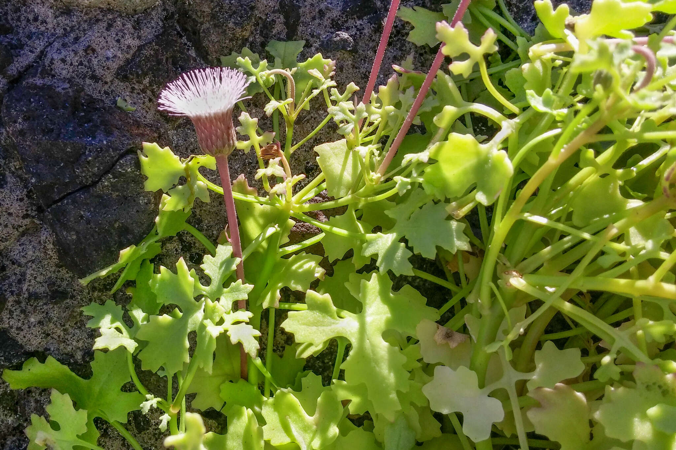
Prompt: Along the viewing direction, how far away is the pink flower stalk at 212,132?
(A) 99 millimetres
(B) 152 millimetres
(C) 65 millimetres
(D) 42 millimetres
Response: B

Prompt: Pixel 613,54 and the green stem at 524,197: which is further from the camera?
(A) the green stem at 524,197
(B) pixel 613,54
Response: A

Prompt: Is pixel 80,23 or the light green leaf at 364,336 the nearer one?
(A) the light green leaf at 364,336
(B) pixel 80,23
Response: A

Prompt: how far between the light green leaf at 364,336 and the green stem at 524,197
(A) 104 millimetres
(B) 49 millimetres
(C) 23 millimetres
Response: B

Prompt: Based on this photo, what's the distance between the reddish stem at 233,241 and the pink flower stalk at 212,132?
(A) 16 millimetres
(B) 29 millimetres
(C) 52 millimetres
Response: B

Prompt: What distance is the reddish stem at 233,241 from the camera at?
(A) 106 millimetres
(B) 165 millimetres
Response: B

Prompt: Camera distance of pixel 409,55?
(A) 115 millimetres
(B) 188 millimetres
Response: B

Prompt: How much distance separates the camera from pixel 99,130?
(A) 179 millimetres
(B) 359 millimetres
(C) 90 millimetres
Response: A

